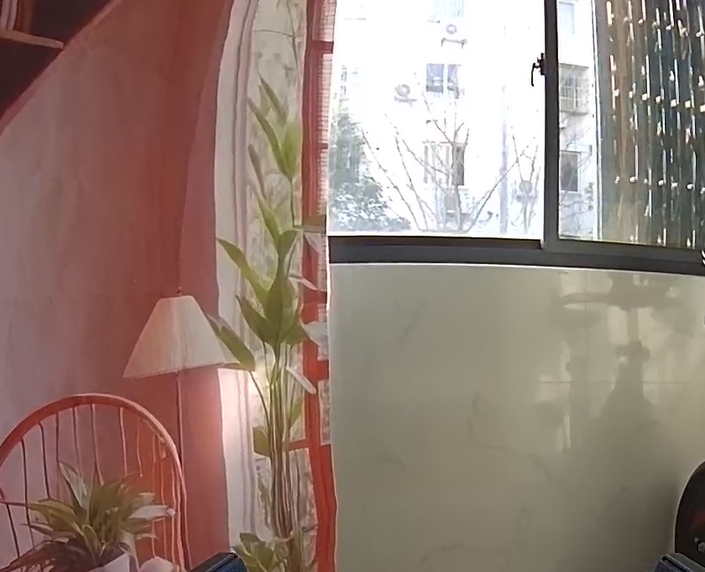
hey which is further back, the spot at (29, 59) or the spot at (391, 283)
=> spot at (391, 283)
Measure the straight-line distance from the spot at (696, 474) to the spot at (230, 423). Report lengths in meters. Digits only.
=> 1.18
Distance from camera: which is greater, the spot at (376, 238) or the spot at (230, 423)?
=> spot at (376, 238)
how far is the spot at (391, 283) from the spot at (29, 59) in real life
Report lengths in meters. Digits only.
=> 1.04
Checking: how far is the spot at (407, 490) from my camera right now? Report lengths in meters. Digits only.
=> 1.55
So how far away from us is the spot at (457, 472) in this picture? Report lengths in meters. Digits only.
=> 1.56
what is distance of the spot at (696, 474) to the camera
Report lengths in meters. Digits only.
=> 1.41
